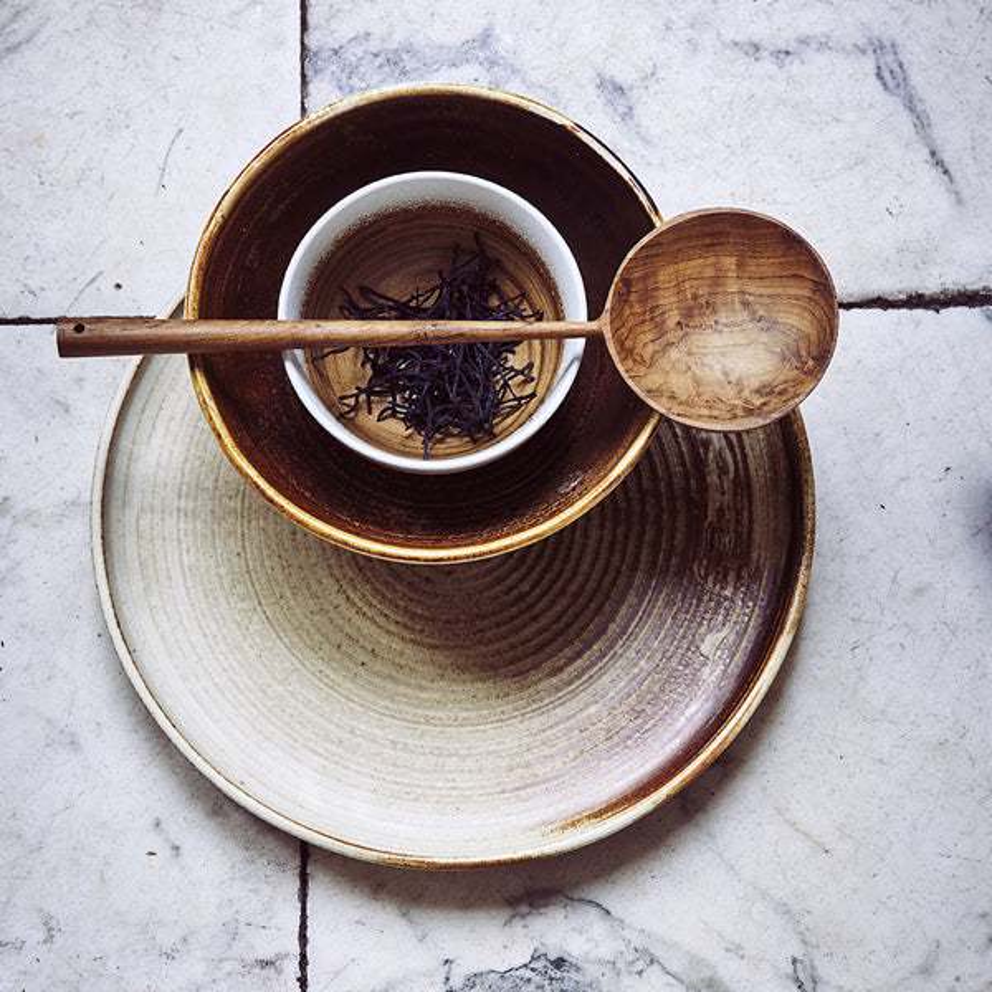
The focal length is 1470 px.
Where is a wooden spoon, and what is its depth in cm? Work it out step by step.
Position in the image: (658, 323)
Edges: (57, 336), (837, 316)
Apparent size = √((837 - 57)² + (336 - 316)²) = 780 px
Actual size ≈ 28.3 cm
Distance from the camera = focal length × actual size / apparent size = 1470 × 28.3 / 780 = 53.3 cm
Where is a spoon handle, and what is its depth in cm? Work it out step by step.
Position in the image: (285, 333)
Edges: (57, 338), (597, 328)
Apparent size = √((597 - 57)² + (338 - 328)²) = 540 px
Actual size ≈ 18.6 cm
Distance from the camera = focal length × actual size / apparent size = 1470 × 18.6 / 540 = 50.6 cm
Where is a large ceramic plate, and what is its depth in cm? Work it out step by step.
Position in the image: (447, 645)
Edges: (109, 625), (784, 650)
Apparent size = √((784 - 109)² + (650 - 625)²) = 675 px
Actual size ≈ 26.6 cm
Distance from the camera = focal length × actual size / apparent size = 1470 × 26.6 / 675 = 57.9 cm
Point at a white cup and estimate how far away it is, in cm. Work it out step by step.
Position in the image: (410, 199)
Edges: (434, 172), (434, 473)
Apparent size = 473 - 172 = 301 px
Actual size ≈ 11.1 cm
Distance from the camera = focal length × actual size / apparent size = 1470 × 11.1 / 301 = 54.2 cm
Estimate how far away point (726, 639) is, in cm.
57.7
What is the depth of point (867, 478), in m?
0.634
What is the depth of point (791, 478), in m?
0.576
